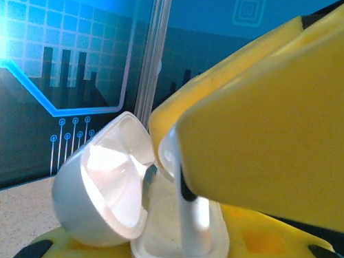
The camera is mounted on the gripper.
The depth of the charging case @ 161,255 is 5.5 cm.
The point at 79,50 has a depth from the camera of 61.9 cm.
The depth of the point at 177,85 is 77.1 cm.
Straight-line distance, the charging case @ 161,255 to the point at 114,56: 70.3 cm.
